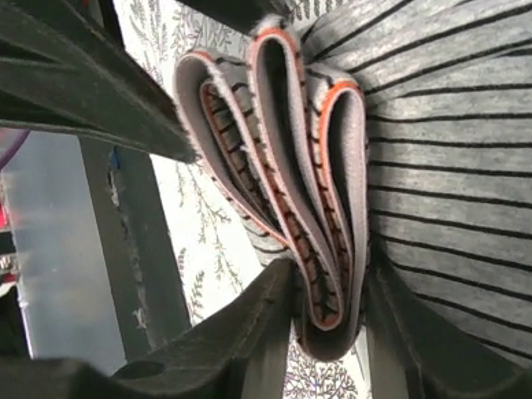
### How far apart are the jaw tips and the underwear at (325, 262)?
roughly 1.8 centimeters

